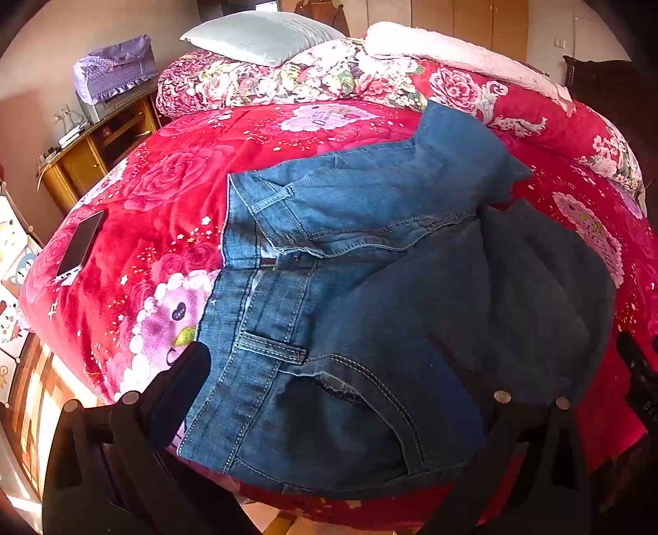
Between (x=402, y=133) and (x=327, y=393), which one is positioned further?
(x=402, y=133)

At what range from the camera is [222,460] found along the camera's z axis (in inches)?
5.03

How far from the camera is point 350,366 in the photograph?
0.141 meters

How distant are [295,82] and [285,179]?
42.1 cm

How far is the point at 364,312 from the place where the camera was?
167 mm

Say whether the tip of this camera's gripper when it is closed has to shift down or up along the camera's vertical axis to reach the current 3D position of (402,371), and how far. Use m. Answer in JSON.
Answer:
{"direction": "down", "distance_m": 0.027}

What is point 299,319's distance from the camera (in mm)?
187

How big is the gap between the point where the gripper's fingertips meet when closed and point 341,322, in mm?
45

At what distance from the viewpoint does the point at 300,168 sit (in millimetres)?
335

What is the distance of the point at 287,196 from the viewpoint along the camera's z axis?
293 mm

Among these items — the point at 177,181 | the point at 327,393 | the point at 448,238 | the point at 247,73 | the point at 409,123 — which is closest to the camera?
the point at 327,393

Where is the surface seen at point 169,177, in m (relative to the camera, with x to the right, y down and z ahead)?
(-0.282, -0.177, 0.405)

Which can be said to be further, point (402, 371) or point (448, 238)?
point (448, 238)

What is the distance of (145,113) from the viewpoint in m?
1.301

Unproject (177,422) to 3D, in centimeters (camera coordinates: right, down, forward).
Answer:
(-4.8, 5.3, 6.6)

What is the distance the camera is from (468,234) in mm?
192

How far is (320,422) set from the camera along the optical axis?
0.443 feet

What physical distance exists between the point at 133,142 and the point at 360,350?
2.202 m

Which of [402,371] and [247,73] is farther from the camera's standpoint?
[247,73]

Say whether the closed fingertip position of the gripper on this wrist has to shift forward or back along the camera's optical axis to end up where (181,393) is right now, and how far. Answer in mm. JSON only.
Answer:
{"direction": "back", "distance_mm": 57}

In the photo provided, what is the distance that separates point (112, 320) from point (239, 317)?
0.537 feet

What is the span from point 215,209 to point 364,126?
0.325 meters

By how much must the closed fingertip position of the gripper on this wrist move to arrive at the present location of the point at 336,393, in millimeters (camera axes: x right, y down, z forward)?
(13, 43, 15)

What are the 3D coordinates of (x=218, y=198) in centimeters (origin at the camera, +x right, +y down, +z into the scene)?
(-13.8, -9.9, 32.7)

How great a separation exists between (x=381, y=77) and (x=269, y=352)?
2.072 ft

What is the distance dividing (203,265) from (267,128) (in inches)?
14.21

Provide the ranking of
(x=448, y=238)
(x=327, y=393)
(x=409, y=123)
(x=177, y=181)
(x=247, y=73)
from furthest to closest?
(x=247, y=73) → (x=409, y=123) → (x=177, y=181) → (x=448, y=238) → (x=327, y=393)
